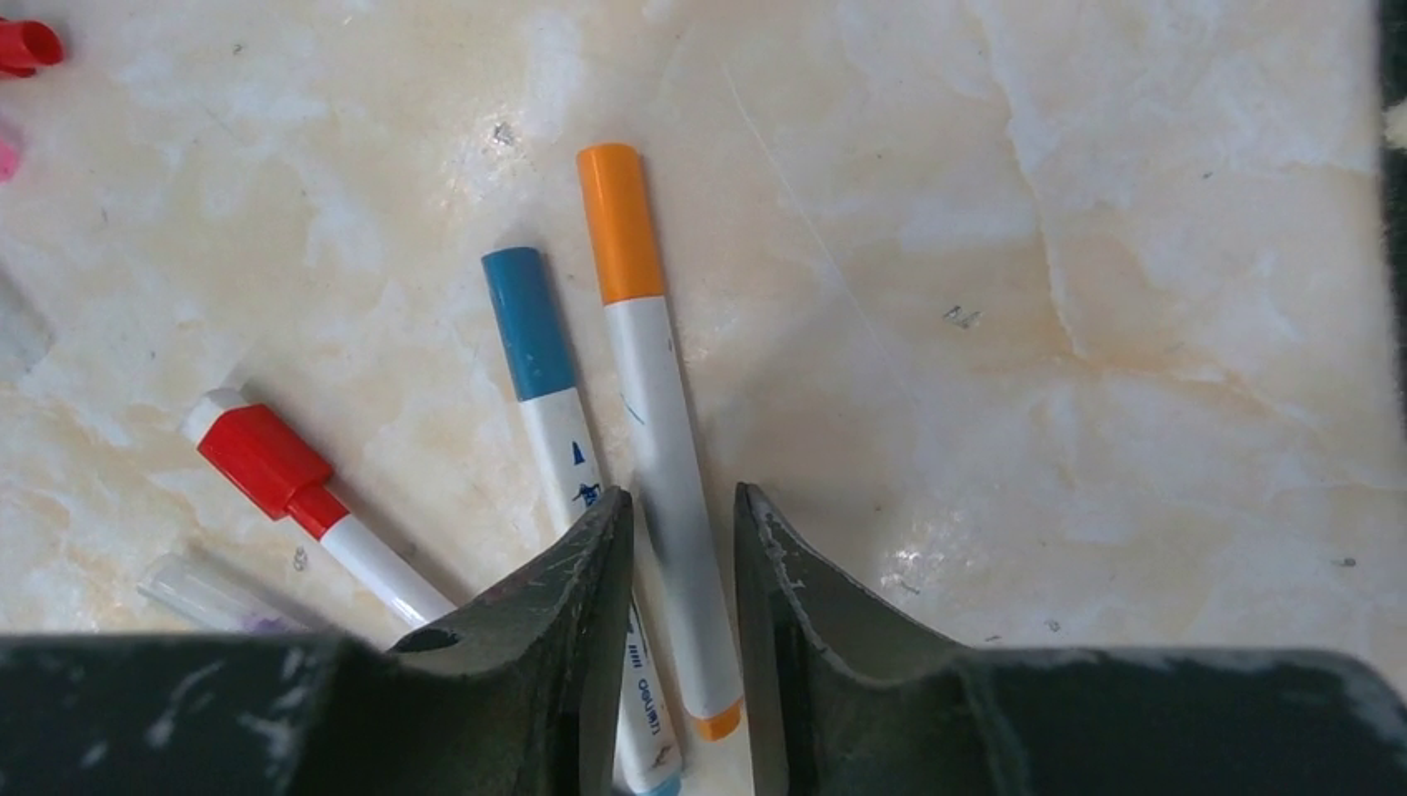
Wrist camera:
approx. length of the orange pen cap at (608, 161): 3 cm
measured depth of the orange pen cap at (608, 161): 14 cm
